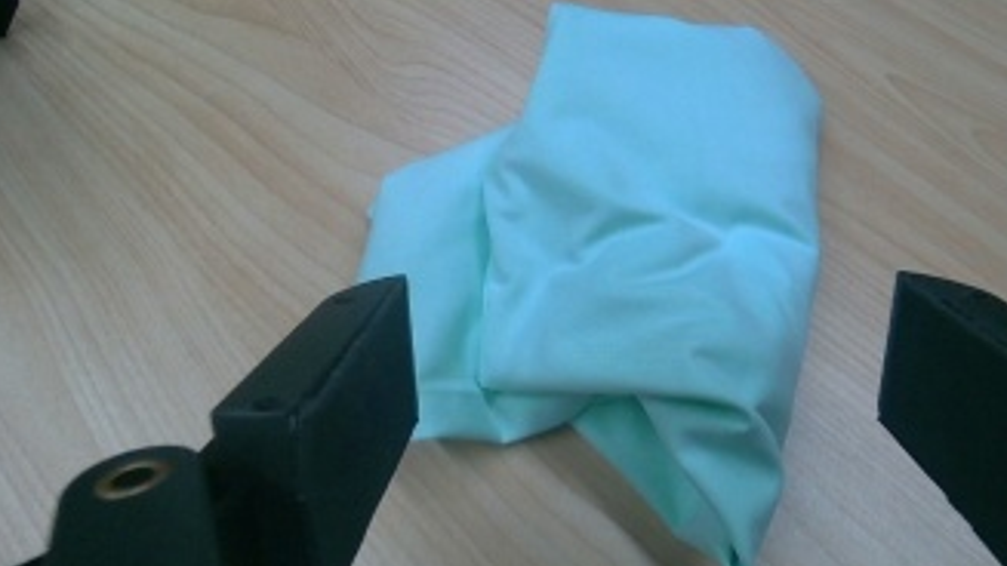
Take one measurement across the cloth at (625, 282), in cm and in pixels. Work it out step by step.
Real size ≈ 12.6 cm
Endpoints: (367, 240), (807, 313)
Apparent size = √((807 − 367)² + (313 − 240)²) = 446 px
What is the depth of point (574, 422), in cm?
18.4
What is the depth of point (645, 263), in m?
0.17
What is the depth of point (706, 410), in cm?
15.3
